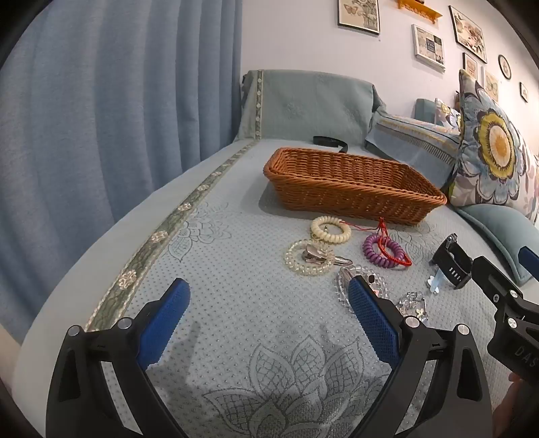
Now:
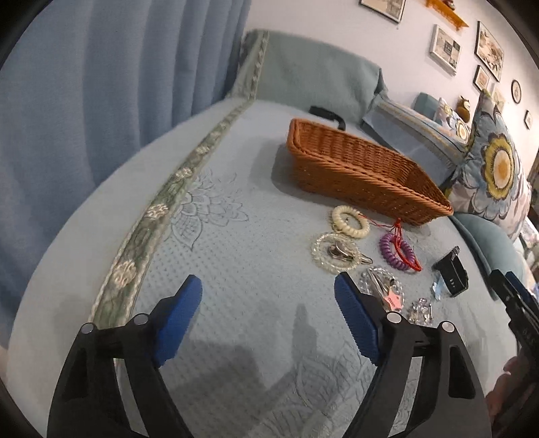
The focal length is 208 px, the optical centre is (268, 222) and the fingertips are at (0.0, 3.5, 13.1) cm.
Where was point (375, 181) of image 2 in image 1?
[346, 187]
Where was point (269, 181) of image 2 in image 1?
[256, 205]
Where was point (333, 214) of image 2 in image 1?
[312, 225]
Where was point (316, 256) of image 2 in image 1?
[288, 261]
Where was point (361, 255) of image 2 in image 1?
[337, 257]
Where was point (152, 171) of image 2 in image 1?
[159, 208]
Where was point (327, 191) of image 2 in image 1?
[308, 206]
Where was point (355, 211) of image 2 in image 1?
[336, 220]
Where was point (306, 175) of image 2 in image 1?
[285, 194]
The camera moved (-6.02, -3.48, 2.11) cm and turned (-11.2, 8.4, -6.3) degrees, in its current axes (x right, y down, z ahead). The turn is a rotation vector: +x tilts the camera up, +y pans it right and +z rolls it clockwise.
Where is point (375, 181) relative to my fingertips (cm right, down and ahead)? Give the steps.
Match in image 1: (346, 187)
Lens distortion: too large to triangulate
Depth by eye ≈ 22.3 cm
Right of the camera ≈ 12.9 cm
Down from the camera ≈ -4.9 cm
Offset = (right, down, depth) − fingertips = (12.9, -4.9, 22.3) − (0.0, 3.5, 13.1) = (12.9, -8.4, 9.2) cm
Between the fingers? no
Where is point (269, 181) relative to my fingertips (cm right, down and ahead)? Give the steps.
Match in image 1: (256, 205)
Lens distortion: small
With the camera's turn undone = (256, 205) rotated by (11.2, -8.4, 6.3) degrees = (228, 159)
Disparity in x = 228 − 269 = -41 px
Pixels from centre = 228 − 268 = -40 px
Depth = (focal length × move right − pixels from centre × move ahead) ÷ disparity = (208 × (-6.02) − (-40) × 2.11) ÷ (-41) = (-1252.16 − (-84.4)) ÷ (-41) = -1167.76 ÷ (-41) = 28.5 cm
Right of the camera ≈ 0.1 cm
Down from the camera ≈ -5.8 cm
Offset = (right, down, depth) − fingertips = (0.1, -5.8, 28.5) − (0.0, 3.5, 13.1) = (0.1, -9.3, 15.4) cm
Between the fingers? no
